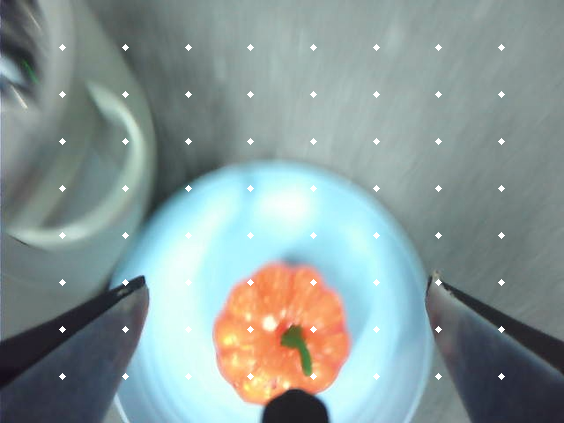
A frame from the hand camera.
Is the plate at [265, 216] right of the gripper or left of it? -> left
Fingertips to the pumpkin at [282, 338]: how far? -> around 8.4 cm
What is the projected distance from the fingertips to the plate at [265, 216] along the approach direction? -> around 15.0 cm
